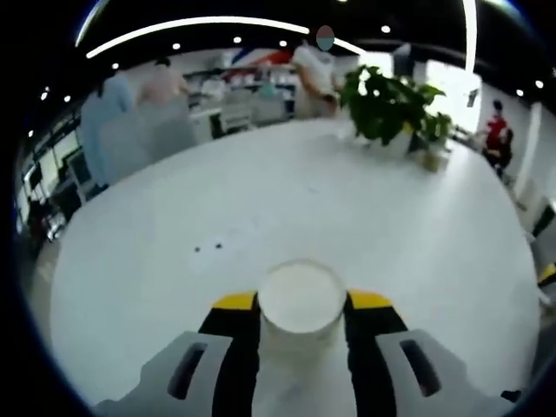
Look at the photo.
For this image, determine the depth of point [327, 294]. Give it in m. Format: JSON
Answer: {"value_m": 0.097}
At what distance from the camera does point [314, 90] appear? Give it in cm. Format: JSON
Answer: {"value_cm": 105.8}
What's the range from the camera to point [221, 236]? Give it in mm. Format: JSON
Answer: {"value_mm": 257}
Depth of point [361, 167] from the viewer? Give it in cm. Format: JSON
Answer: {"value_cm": 45.6}
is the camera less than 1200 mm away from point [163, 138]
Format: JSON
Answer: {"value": true}
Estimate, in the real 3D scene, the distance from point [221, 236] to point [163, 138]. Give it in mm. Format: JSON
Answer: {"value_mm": 679}
